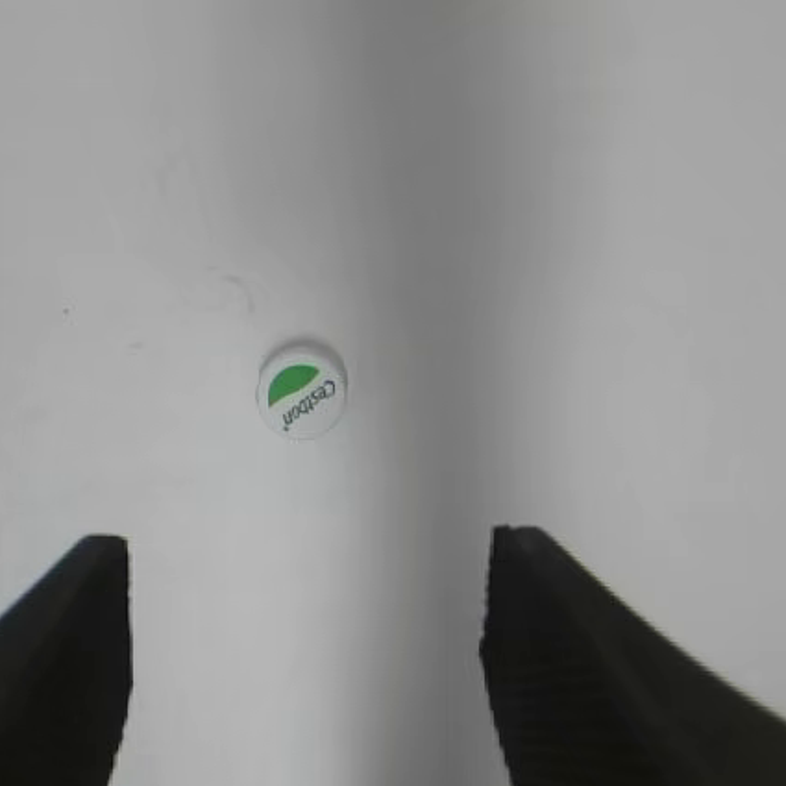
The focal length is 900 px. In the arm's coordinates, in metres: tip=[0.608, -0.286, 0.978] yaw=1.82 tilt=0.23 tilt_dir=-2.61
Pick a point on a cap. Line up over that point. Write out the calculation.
Cap: pixel (300, 391)
Going straight down, the gripper lands at: (335, 375)
Error right in the image ~ -0.012 m
Error up in the image ~ -0.006 m
Image right, in the arm's axes = (cos(yaw), sin(yaw)) = (cos(1.82), sin(1.82)) = (-0.247, 0.969)
Image up, in the arm's axes = (-sin(yaw), cos(yaw)) = (-0.969, -0.247)
Move = error right * image right + error up * image up = -0.012 * (-0.247, 0.969) + (-0.006) * (-0.969, -0.247) = (0.009, -0.010) m
New position = tip + move = (0.608, -0.286) + (0.009, -0.010) = (0.617, -0.296) m
Length of the move = sqrt(0.009**2 + (-0.010)**2) = 0.013 m
Lined up to begin with (within 0.02 m)? 0.013 < 0.02, so yes
